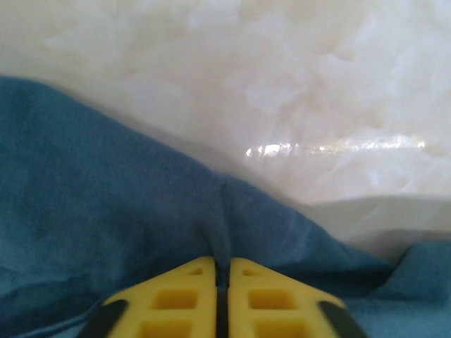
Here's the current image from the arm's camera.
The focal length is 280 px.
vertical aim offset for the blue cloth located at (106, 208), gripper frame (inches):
up by 0.6
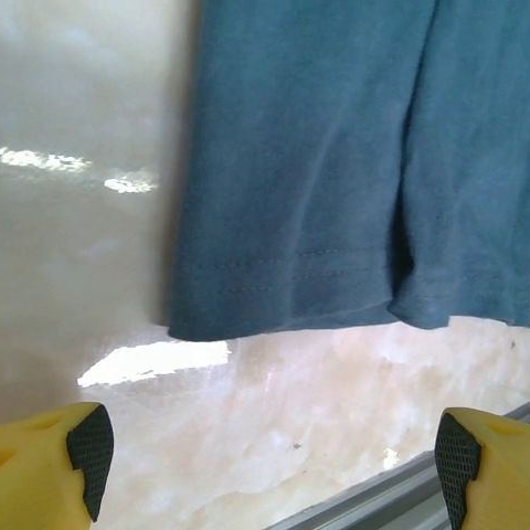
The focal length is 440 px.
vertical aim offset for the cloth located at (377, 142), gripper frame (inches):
up by 1.8
